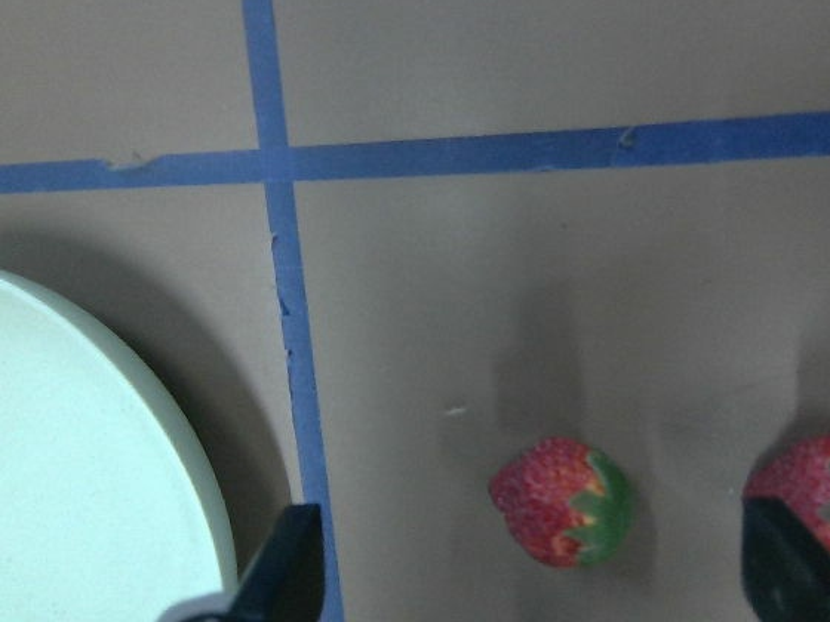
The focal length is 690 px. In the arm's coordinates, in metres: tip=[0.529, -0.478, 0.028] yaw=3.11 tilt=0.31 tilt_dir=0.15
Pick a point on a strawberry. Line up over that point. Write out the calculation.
Strawberry: at (560, 495)
Spot straight below the gripper: (534, 503)
Error right in the picture ≈ 0.006 m
Error up in the picture ≈ 0.002 m
Picture right, in the arm's axes = (cos(yaw), sin(yaw)) = (cos(3.11), sin(3.11)) = (-1.000, 0.032)
Picture up, in the arm's axes = (-sin(yaw), cos(yaw)) = (-0.032, -1.000)
Move = error right × picture right + error up × picture up = 0.006 × (-1.000, 0.032) + 0.002 × (-0.032, -1.000) = (-0.006, -0.002) m
Goal = tip + move = (0.529, -0.478) + (-0.006, -0.002) = (0.523, -0.480) m
Length of the move = √((-0.006)² + (-0.002)²) = 0.006 m
Lined up already (within 0.02 m)? 0.006 < 0.02, so yes
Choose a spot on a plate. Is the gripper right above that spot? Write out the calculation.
Plate: at (116, 526)
Spot straight below the gripper: (534, 503)
Error right in the picture ≈ -0.155 m
Error up in the picture ≈ -0.040 m
Picture right, in the arm's axes = (cos(yaw), sin(yaw)) = (cos(3.11), sin(3.11)) = (-1.000, 0.032)
Picture up, in the arm's axes = (-sin(yaw), cos(yaw)) = (-0.032, -1.000)
Move = error right × picture right + error up × picture up = -0.155 × (-1.000, 0.032) + (-0.040) × (-0.032, -1.000) = (0.156, 0.035) m
Goal = tip + move = (0.529, -0.478) + (0.156, 0.035) = (0.685, -0.443) m
Length of the move = √(0.156² + 0.035²) = 0.160 m
Lined up (within 0.02 m)? 0.160 ≥ 0.02, so no
